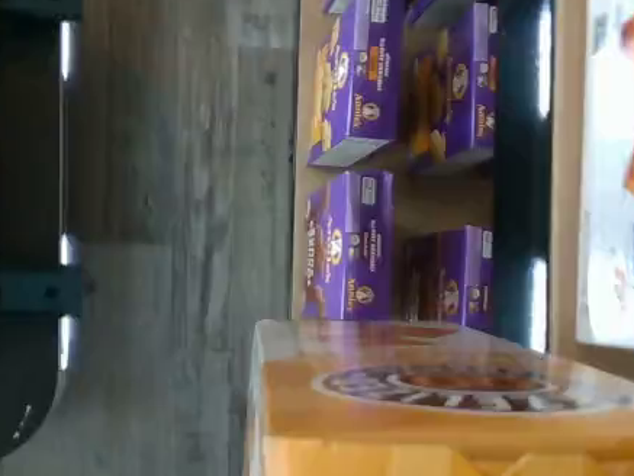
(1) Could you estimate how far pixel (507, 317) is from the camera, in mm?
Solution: 407 mm
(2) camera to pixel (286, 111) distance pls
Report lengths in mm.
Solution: 1107 mm
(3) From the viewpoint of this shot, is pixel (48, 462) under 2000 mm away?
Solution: yes
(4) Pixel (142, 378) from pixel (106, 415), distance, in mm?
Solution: 61 mm
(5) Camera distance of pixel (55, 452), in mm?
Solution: 1023 mm
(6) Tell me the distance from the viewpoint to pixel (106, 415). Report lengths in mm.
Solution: 1037 mm
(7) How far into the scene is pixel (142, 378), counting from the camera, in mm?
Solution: 1048 mm
